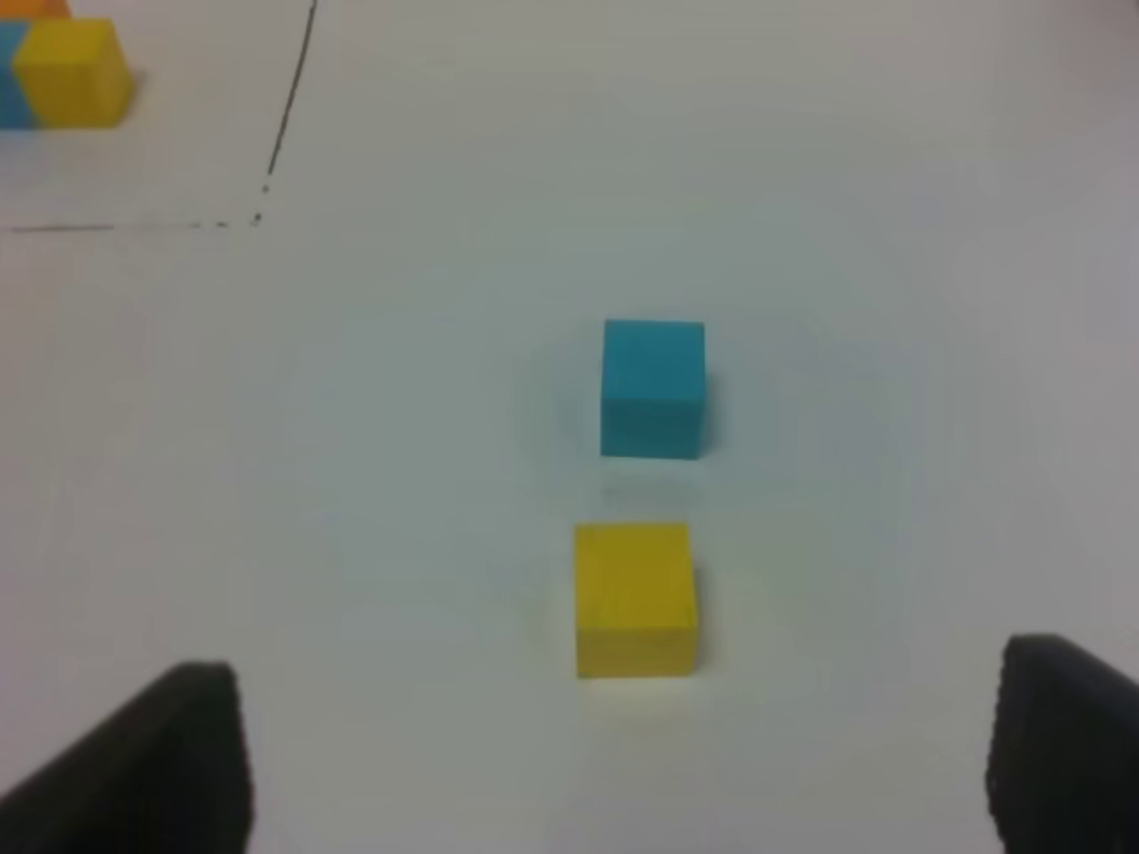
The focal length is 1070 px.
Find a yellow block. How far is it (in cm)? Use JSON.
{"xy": [638, 630], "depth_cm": 35.4}
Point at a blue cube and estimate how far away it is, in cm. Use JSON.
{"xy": [654, 383], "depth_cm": 41.0}
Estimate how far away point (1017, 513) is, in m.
0.409
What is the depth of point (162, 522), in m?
0.424
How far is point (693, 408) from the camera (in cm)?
40.8
